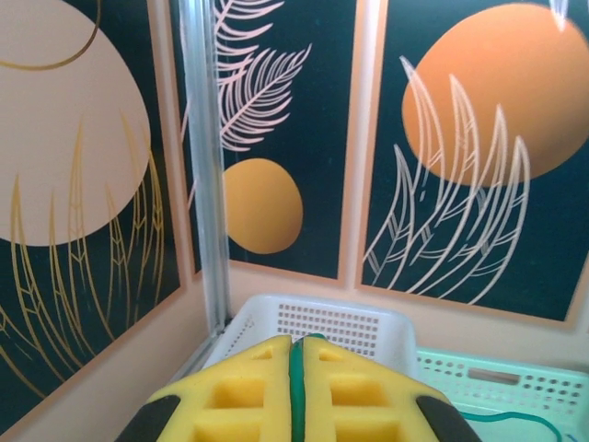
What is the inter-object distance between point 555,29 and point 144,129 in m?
0.53

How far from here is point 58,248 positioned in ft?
1.31

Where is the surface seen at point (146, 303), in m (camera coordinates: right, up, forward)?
(-0.222, -0.122, 0.550)

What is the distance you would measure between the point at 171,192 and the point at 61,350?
0.26m

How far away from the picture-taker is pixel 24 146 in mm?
350

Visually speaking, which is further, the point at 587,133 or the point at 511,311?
the point at 511,311

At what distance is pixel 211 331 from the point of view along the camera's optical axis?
2.370 feet

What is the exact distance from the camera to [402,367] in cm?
48.3

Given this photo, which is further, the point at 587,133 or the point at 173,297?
the point at 173,297

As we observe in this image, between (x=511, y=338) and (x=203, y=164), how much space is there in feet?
1.89

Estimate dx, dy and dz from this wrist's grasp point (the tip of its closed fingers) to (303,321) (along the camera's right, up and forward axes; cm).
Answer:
(1.6, -13.1, 51.5)

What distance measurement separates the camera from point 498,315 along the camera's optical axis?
571 millimetres

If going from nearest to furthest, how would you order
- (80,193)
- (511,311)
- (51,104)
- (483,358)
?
(51,104), (80,193), (483,358), (511,311)

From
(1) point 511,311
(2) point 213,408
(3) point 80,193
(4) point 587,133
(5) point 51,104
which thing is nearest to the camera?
(2) point 213,408

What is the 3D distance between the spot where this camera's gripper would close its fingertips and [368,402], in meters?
0.02

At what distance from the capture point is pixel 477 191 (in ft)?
1.70

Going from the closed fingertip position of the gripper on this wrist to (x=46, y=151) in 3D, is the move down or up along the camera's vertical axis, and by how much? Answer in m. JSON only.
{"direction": "up", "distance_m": 0.108}

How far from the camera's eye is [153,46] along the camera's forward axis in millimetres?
493

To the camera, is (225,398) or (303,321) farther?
(303,321)

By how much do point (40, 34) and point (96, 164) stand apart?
13.9 cm

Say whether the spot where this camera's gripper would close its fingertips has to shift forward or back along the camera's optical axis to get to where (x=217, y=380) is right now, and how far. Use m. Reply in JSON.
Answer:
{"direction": "back", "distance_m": 0.023}

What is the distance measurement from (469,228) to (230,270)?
0.43m

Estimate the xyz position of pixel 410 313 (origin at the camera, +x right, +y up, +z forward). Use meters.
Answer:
(0.202, -0.154, 0.620)

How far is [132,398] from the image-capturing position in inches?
20.52

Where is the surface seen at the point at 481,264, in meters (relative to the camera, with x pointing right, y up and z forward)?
(0.289, -0.064, 0.553)

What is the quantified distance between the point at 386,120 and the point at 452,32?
133 mm

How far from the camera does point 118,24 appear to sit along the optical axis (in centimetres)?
43.4
